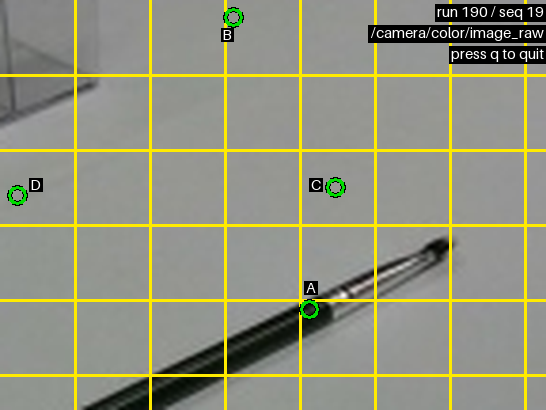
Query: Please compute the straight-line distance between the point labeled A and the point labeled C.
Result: My estimate is 2.7 inches.
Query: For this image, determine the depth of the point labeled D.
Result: The depth is 9.8 inches.
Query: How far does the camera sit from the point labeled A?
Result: The camera is 8.3 inches from the point labeled A.
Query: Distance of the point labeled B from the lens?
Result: It's roughly 15.3 inches from the lens.
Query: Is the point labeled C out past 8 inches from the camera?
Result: Yes
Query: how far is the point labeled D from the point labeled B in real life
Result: Close to 6.7 inches.
